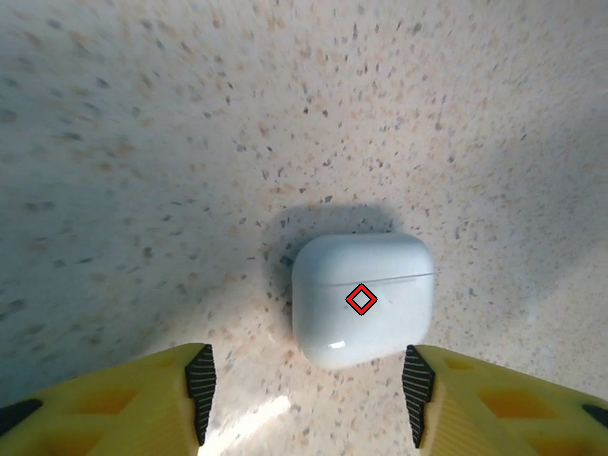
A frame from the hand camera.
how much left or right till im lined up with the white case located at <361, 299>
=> Right 1.6 cm
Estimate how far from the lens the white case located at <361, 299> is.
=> 11.8 cm
